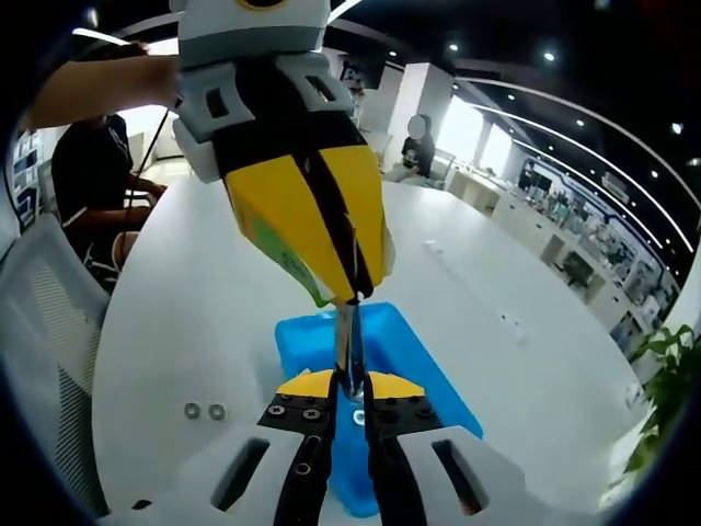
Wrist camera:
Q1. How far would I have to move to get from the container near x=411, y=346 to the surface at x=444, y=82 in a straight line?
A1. Close to 471.4 cm.

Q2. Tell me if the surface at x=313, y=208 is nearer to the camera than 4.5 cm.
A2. No.

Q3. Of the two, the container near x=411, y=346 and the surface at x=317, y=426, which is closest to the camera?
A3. I'd say the surface at x=317, y=426.

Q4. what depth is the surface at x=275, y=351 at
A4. It's 21.7 cm away.

